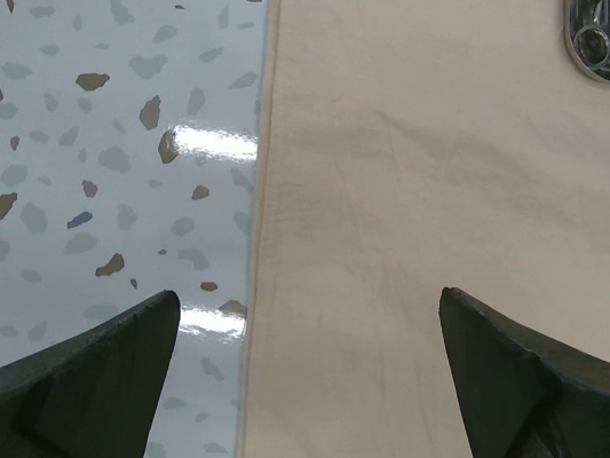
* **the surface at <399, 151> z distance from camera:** 27.7 cm
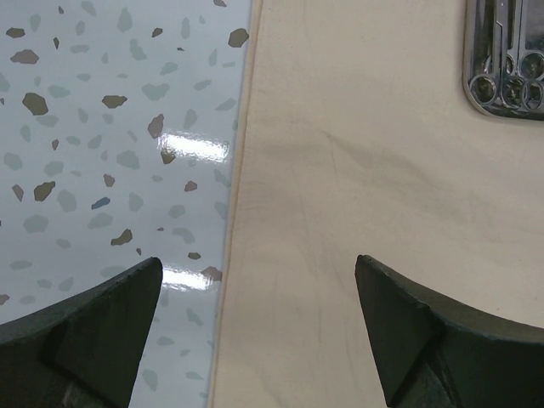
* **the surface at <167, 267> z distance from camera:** 27.6 cm
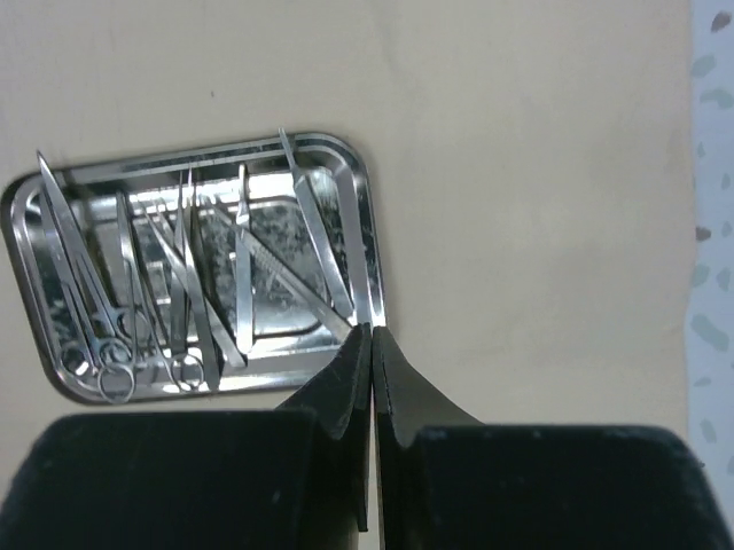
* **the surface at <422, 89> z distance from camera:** 26.7 cm
